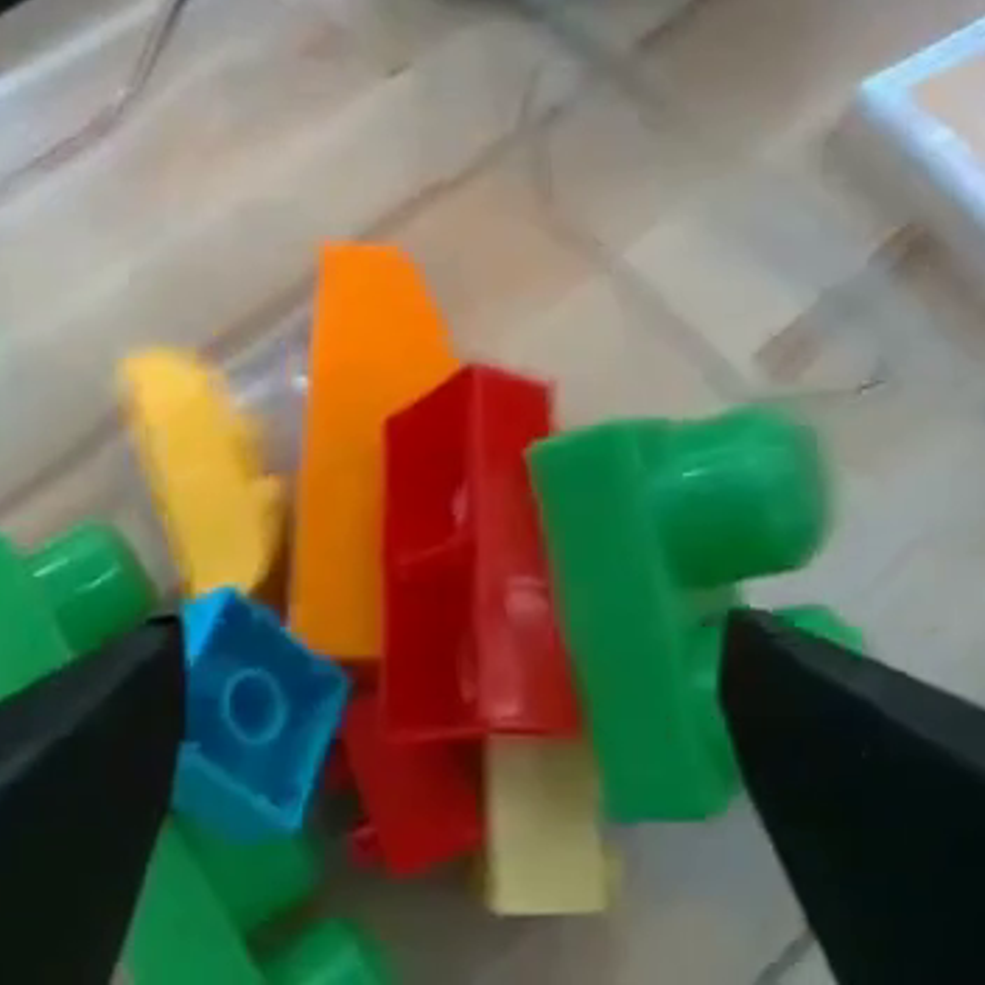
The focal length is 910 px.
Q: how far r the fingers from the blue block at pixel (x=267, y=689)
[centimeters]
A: Roughly 5.7 cm
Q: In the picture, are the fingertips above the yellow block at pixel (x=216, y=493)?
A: No
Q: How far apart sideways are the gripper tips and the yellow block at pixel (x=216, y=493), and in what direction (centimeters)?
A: 4.3 cm left
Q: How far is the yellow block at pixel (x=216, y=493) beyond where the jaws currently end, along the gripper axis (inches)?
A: Roughly 3.0 in
